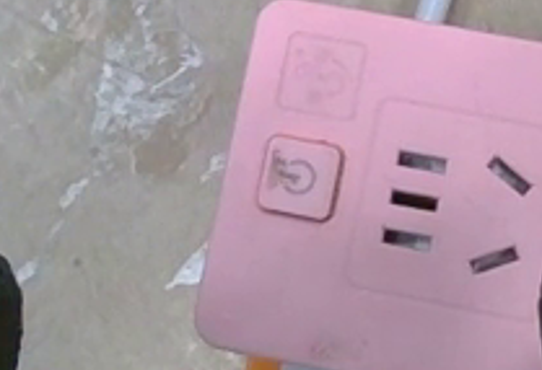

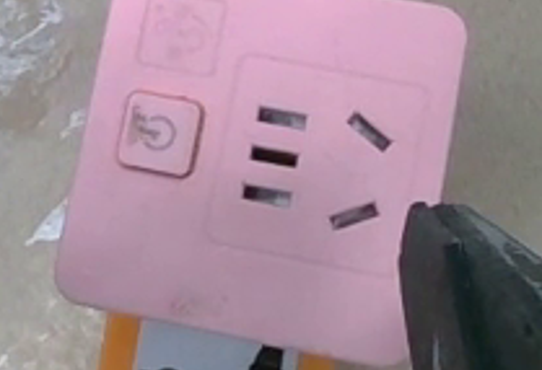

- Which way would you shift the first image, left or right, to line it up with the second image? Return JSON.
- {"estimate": "left"}
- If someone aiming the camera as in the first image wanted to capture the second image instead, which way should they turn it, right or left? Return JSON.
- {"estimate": "right"}
